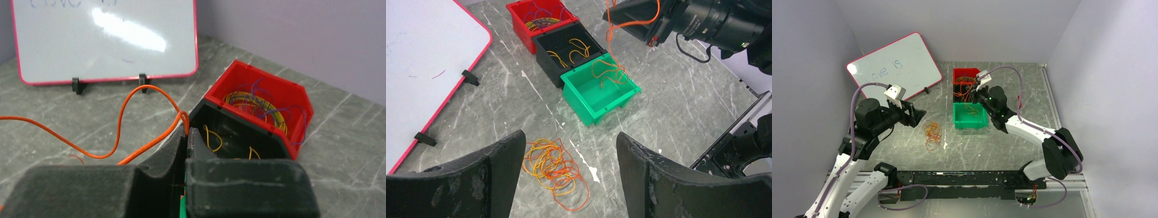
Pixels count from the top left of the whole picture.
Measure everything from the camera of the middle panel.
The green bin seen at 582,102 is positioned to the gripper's right.
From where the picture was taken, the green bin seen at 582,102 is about 40 cm away.
